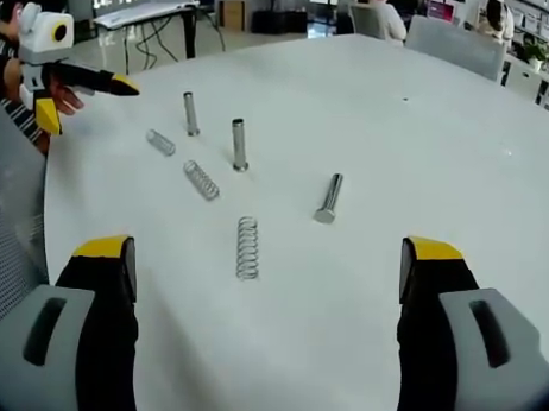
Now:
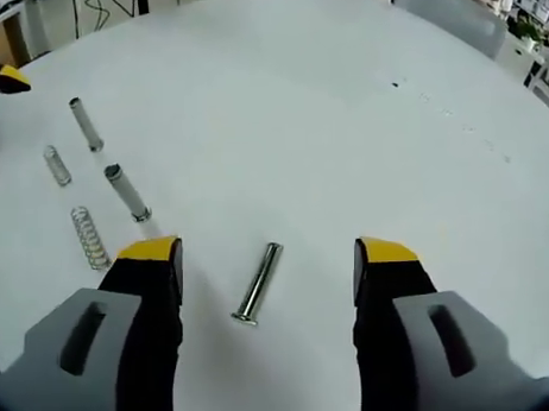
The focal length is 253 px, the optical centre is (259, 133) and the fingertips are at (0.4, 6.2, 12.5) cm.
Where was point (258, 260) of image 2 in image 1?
[328, 183]
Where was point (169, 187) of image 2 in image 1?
[257, 153]
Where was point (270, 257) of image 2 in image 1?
[335, 179]
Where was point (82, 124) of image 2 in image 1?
[188, 113]
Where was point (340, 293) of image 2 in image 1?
[389, 207]
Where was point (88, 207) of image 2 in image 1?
[195, 165]
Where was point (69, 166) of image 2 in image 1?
[172, 144]
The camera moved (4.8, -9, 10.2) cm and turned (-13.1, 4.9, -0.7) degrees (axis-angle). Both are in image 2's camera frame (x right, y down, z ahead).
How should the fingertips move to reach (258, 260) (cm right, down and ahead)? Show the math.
In image 1: (328, 183)
Lens distortion: large, but it mostly cancels out here
Corrected for the turn = (328, 183) rotated by (13.1, -4.9, 0.7) degrees = (304, 125)
Parallax in y = 125 − 260 = -135 px
Pixels from centre = 125 − 133 = -8 px
Depth = (focal length × move down − pixels from centre × move ahead) / parallax = (253 × (-9) − (-8) × 10.2) / (-135) = (-2277 − (-81.6)) / (-135) = -2195.4 / (-135) = 16.3 cm
Right of the camera ≈ -0.1 cm
Down from the camera ≈ 9.1 cm
From the fingertips = (right, down, depth) − fingertips = (-0.1, 9.1, 16.3) − (0.4, 6.2, 12.5) = (-0.5, 2.9, 3.8) cm
Between the fingers? no
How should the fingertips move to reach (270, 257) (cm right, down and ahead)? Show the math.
In image 1: (335, 179)
Lens distortion: large, but it mostly cancels out here
Corrected for the turn = (335, 179) rotated by (13.1, -4.9, 0.7) degrees = (311, 121)
Parallax in y = 121 − 257 = -136 px
Pixels from centre = 121 − 133 = -12 px
Depth = (focal length × move down − pixels from centre × move ahead) / parallax = (253 × (-9) − (-12) × 10.2) / (-136) = (-2277 − (-122.4)) / (-136) = -2154.6 / (-136) = 15.8 cm
Right of the camera ≈ 0.8 cm
Down from the camera ≈ 8.5 cm
From the fingertips = (right, down, depth) − fingertips = (0.8, 8.5, 15.8) − (0.4, 6.2, 12.5) = (0.4, 2.3, 3.3) cm
Between the fingers? no
